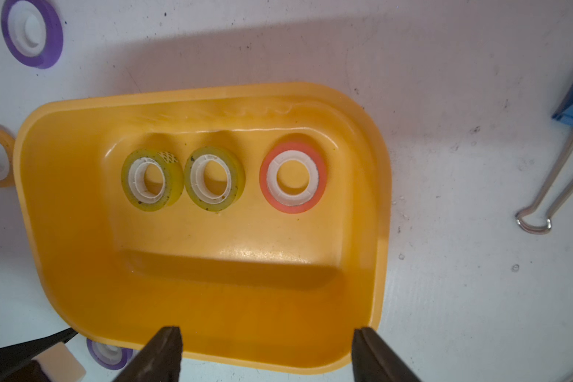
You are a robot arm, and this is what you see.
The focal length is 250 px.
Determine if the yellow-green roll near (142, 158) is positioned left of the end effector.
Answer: Yes.
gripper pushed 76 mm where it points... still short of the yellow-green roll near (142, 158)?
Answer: Yes.
